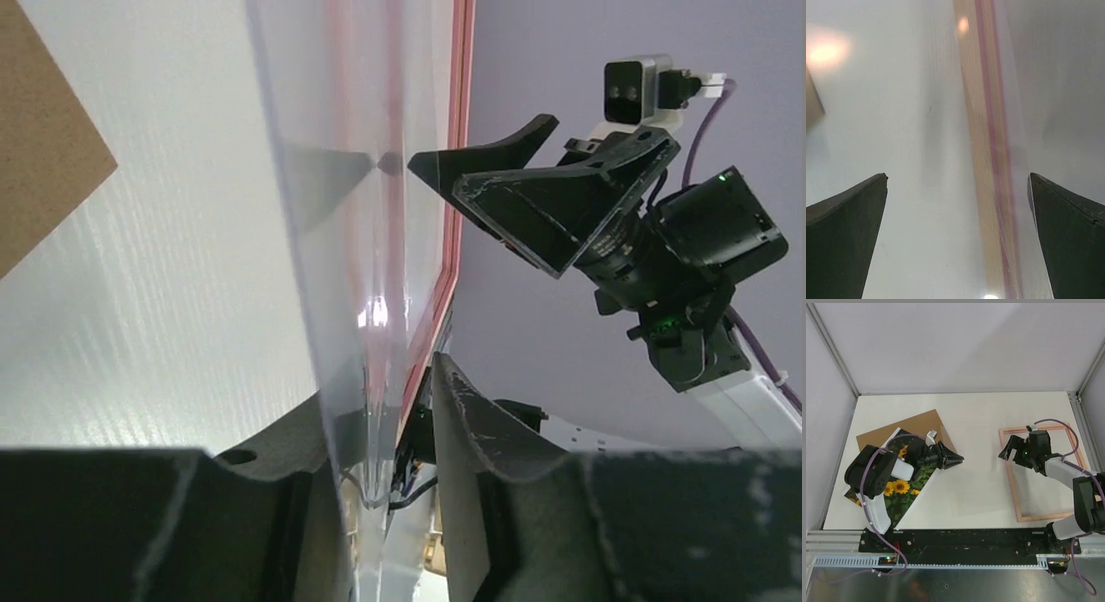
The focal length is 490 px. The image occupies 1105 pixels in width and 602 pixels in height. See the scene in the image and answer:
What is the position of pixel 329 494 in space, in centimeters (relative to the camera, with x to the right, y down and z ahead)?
(-1.2, 3.0, 7.8)

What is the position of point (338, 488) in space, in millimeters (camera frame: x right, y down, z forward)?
(-12, 33, 88)

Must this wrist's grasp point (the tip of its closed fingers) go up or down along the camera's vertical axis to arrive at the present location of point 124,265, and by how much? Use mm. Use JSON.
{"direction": "up", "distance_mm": 29}

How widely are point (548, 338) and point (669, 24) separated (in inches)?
18.55

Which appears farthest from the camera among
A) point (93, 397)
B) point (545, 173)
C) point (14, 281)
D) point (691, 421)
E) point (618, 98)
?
point (691, 421)

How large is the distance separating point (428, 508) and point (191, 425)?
77.0 cm

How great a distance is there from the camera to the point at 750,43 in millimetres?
595

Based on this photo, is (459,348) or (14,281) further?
(459,348)

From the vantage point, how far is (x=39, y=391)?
115 mm

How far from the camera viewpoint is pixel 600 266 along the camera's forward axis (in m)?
0.341

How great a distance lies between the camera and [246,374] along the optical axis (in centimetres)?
20.9

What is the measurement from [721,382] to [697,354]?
0.051m

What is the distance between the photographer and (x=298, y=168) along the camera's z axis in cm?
21.8

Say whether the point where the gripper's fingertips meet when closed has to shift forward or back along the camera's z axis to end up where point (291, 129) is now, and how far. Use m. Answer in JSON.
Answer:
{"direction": "forward", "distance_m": 0.060}

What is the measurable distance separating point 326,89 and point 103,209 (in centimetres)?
13.2

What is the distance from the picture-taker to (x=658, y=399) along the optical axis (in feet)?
2.719

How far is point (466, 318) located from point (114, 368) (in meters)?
0.736

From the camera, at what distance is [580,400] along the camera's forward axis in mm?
862

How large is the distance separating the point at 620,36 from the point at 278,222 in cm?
60.8

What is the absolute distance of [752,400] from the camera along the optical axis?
15.81 inches

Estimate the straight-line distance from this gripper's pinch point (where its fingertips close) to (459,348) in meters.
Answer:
0.737

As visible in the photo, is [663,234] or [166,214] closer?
[166,214]

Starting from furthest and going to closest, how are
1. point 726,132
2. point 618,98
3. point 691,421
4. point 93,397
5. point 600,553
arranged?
1. point 691,421
2. point 726,132
3. point 618,98
4. point 93,397
5. point 600,553

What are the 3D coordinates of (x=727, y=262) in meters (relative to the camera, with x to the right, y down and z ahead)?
(0.227, -0.030, 0.342)

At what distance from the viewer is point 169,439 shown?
0.542 ft

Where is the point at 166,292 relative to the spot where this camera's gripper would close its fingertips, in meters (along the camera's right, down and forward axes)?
(-0.074, -0.022, 0.004)

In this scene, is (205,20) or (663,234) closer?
(205,20)
